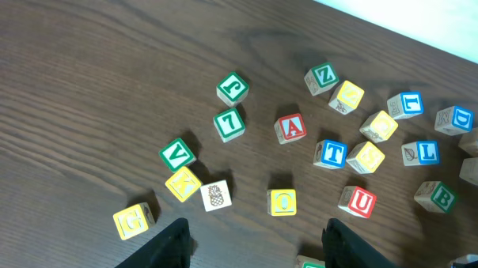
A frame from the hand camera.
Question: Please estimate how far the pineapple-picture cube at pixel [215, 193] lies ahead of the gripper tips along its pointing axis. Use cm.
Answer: 16.8 centimetres.

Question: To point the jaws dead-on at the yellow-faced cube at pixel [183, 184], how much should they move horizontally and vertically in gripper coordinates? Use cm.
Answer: 8.0 centimetres left, then 9.9 centimetres down.

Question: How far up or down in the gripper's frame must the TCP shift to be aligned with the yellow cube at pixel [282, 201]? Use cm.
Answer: 12.4 centimetres down.

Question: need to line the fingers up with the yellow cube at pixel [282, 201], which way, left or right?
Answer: Right.

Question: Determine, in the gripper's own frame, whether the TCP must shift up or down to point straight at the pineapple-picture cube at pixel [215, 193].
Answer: Down.

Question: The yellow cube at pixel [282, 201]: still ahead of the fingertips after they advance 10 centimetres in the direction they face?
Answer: Yes.

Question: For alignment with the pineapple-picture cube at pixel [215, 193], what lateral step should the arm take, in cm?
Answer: 4.5 centimetres left.

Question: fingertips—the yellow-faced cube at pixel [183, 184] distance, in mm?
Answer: 212 millimetres.

